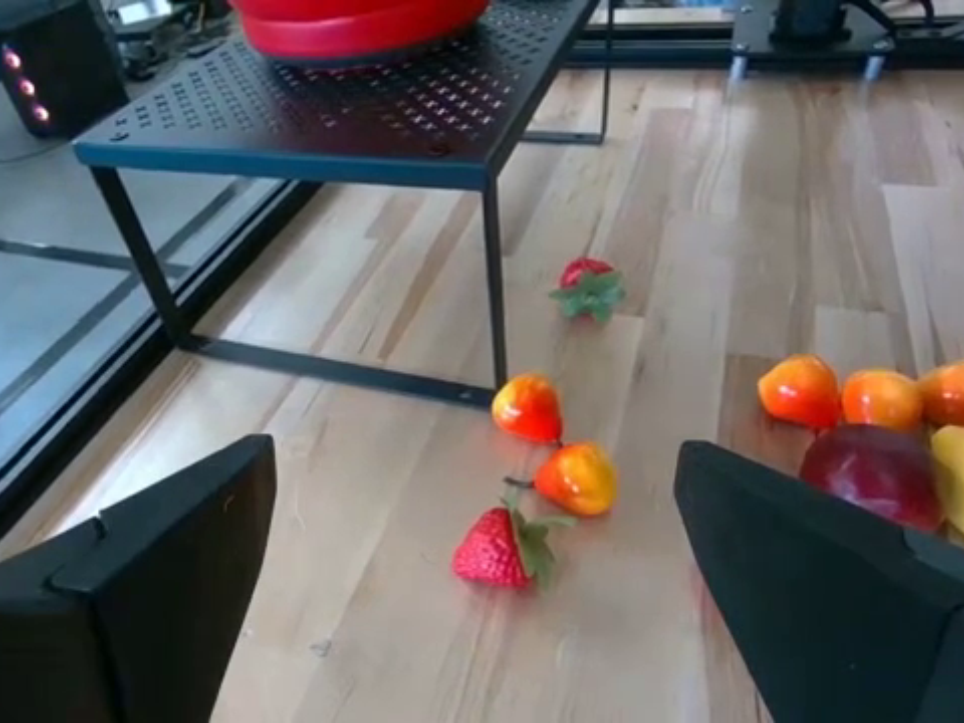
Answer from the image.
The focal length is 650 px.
Query: From the camera, how far is the strawberry at pixel (503,559)?
[A] 10.0 in [B] 5.5 in
Result: A
Query: How far to the side of the end effector does the strawberry at pixel (503,559) lie?
[A] 0.8 in right [B] 0.8 in left
Result: A
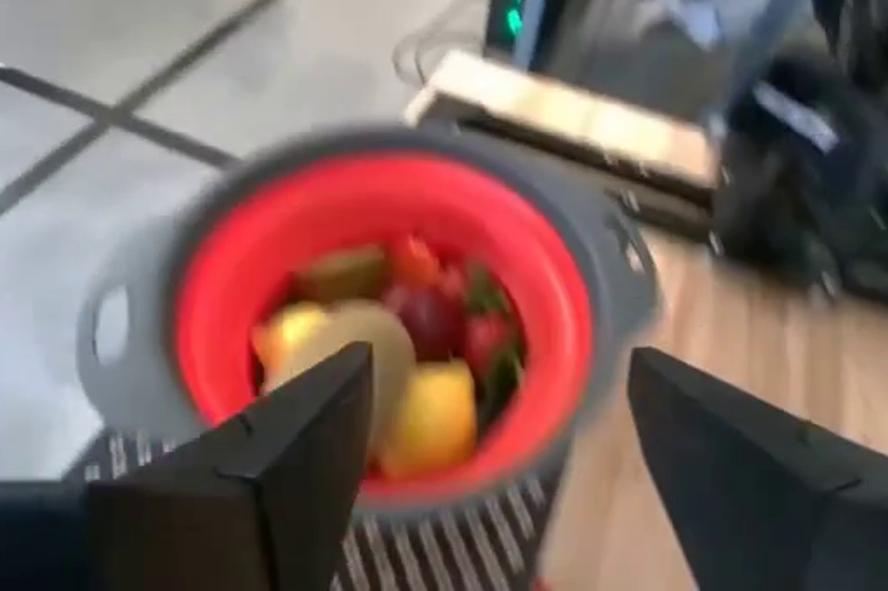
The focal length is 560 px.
Query: From the camera, how far is the kiwi at pixel (348,275)?
[A] 11.4 in [B] 95.1 in [C] 23.1 in [D] 46.8 in
Result: A
Query: How far to the side of the end effector does the kiwi at pixel (348,275) lie?
[A] 2.5 in right [B] 2.5 in left
Result: B
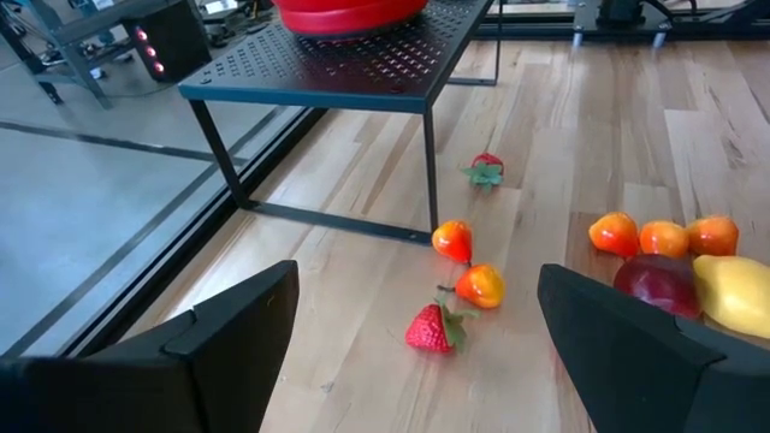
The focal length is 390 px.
Query: From the camera, how far is the strawberry at pixel (434,332)?
[A] 5.3 in [B] 10.0 in
Result: B
Query: How far to the side of the end effector does the red bowl at pixel (319,18) lie?
[A] 2.7 in left [B] 2.7 in right
Result: A
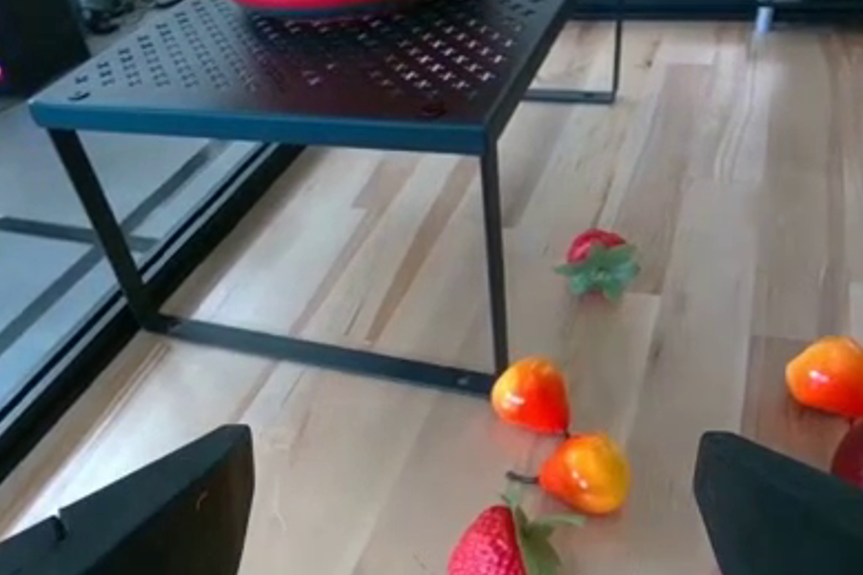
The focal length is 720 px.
Query: From the camera, how far is the strawberry at pixel (504,558)?
[A] 19.2 in [B] 10.0 in [C] 71.6 in [D] 37.1 in
Result: B
Query: How far to the side of the end effector does the strawberry at pixel (504,558) lie?
[A] 0.8 in right [B] 0.8 in left
Result: A
